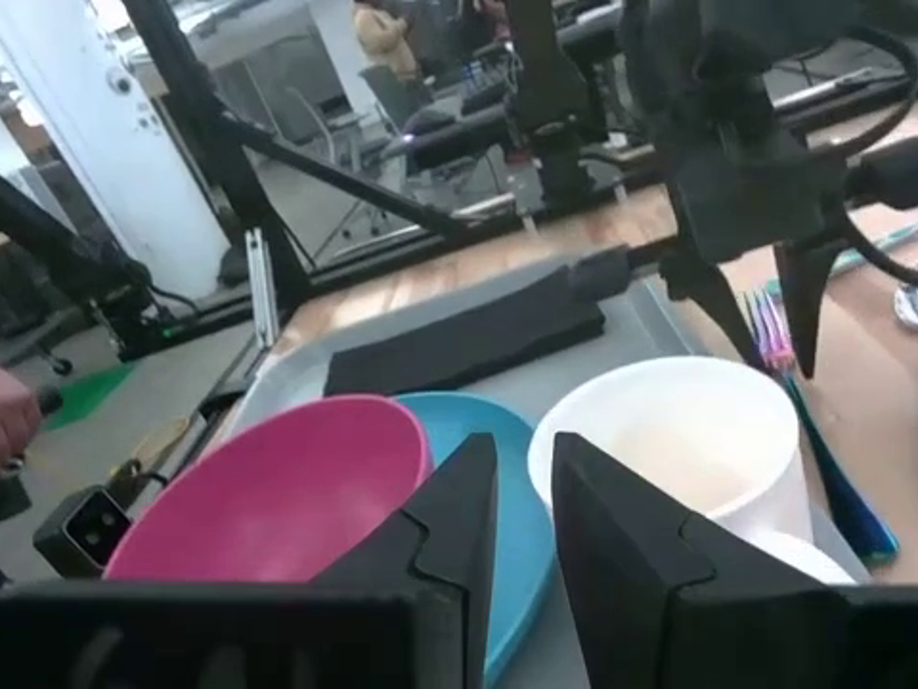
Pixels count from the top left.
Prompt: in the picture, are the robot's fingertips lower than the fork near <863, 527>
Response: no

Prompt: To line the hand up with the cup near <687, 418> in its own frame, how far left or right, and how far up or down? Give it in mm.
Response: 76 millimeters to the right and 54 millimeters down

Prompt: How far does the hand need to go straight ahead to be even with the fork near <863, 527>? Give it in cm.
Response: 11.8 centimeters

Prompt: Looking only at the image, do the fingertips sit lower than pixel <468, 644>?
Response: no

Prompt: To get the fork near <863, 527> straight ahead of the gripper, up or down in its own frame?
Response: down

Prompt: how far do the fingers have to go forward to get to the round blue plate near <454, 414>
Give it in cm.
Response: 25.4 centimeters

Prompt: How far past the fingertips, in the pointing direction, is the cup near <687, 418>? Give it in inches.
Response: 4.6 inches

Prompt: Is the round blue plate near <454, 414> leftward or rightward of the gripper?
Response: left

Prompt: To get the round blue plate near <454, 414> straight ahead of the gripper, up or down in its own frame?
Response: down

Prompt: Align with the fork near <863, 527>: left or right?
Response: right

